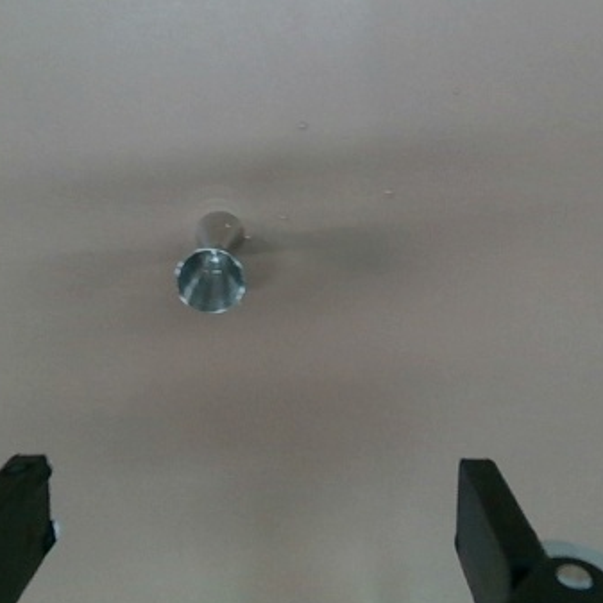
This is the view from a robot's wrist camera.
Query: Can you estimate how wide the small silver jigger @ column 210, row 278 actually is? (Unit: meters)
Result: About 0.042 meters
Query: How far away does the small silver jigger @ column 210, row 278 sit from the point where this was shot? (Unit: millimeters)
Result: About 503 millimeters
